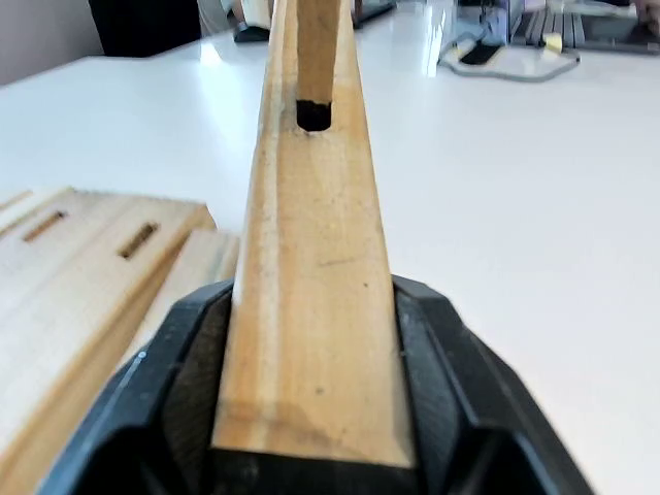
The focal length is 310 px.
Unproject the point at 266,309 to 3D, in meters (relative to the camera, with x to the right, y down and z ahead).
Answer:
(-0.014, 0.011, 0.078)

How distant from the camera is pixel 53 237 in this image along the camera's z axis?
205 millimetres

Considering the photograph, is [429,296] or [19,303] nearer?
[429,296]

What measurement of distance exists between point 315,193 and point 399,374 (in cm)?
5.9

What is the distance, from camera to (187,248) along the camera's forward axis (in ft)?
0.65

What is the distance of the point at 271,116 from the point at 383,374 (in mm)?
98

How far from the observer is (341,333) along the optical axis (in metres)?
0.07

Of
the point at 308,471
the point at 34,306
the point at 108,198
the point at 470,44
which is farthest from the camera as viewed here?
the point at 470,44

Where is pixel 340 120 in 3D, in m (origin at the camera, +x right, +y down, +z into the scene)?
(0.007, -0.053, 0.115)

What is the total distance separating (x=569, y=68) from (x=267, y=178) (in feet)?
1.93

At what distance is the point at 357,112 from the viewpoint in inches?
4.63

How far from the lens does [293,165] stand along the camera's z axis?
0.10m

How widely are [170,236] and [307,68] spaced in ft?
0.47

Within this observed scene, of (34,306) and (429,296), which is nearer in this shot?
(429,296)

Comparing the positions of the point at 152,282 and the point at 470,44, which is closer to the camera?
the point at 152,282

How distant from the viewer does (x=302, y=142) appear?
11.0 centimetres

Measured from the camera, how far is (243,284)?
8.2 centimetres

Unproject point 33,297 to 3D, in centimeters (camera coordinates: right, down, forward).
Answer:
(-15.6, 1.8, 16.8)

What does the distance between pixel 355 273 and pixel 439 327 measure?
26mm

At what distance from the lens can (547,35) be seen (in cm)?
56.1

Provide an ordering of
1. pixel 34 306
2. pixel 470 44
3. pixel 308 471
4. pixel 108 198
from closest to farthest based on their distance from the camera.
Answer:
pixel 308 471 → pixel 34 306 → pixel 108 198 → pixel 470 44

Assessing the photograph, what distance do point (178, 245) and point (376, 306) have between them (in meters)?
0.16

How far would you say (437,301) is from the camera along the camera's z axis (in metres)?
0.07
